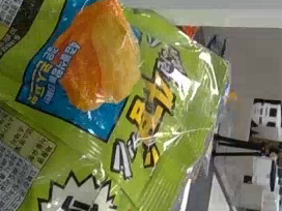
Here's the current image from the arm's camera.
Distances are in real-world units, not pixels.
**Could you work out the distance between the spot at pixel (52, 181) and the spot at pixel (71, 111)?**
2.9 centimetres

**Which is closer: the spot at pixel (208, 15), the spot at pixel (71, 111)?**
the spot at pixel (71, 111)

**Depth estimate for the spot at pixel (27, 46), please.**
16.5 centimetres

